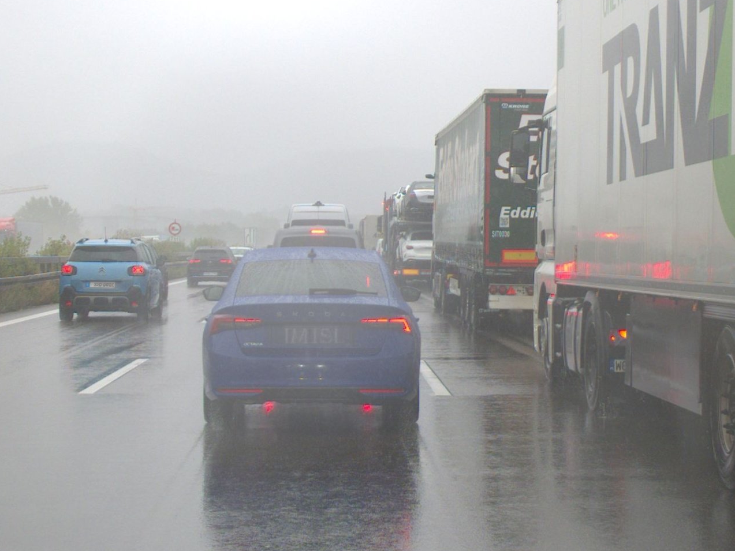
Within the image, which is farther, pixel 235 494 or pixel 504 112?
pixel 504 112

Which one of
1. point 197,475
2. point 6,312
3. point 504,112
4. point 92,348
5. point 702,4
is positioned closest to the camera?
point 702,4

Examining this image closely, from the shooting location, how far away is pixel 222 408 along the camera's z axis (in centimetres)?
1501

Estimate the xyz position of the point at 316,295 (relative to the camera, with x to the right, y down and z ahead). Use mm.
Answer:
(-383, 146, 14897)

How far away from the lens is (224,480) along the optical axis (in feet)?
49.0

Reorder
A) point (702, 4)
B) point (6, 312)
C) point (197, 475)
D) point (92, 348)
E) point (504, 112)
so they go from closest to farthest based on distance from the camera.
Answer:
1. point (702, 4)
2. point (197, 475)
3. point (504, 112)
4. point (92, 348)
5. point (6, 312)

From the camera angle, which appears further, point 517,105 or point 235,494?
point 517,105

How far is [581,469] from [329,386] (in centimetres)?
1661

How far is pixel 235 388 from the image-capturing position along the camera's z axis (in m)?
15.0

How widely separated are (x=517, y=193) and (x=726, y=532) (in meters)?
25.0

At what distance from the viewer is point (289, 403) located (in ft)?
49.1

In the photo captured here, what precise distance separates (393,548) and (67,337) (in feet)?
75.5

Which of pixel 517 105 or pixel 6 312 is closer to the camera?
pixel 517 105

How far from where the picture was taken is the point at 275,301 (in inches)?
596

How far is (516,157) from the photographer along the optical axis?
31.1 metres

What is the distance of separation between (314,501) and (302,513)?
16cm

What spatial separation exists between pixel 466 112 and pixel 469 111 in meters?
0.05

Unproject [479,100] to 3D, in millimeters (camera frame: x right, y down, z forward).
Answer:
(1760, -2733, 31063)

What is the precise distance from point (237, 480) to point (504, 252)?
16590 mm

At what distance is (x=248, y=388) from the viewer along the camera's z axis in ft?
48.9

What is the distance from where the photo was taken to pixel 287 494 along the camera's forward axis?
14.8 m

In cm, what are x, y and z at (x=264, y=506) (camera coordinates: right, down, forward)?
(-77, 173, 1487)

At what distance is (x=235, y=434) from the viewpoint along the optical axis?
15396 mm
